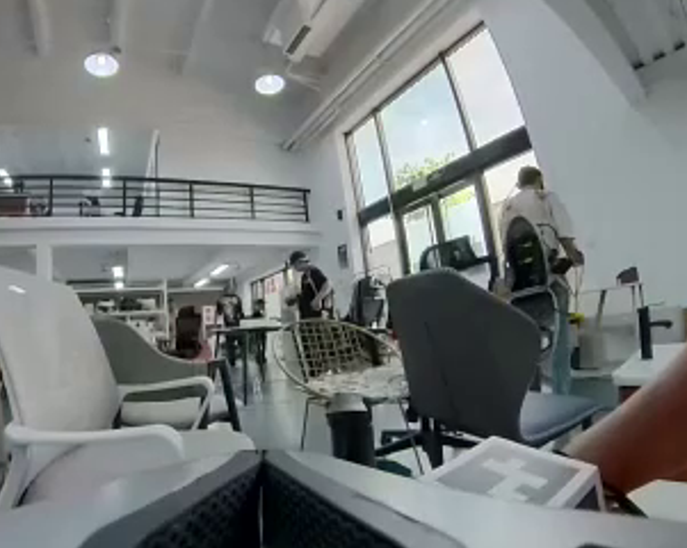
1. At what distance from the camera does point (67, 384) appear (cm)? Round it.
63 cm
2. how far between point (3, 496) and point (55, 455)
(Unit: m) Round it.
0.14 m
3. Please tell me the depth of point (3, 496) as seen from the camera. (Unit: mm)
352 mm
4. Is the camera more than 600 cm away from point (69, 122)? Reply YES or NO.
NO
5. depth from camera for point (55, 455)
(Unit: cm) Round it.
48 cm
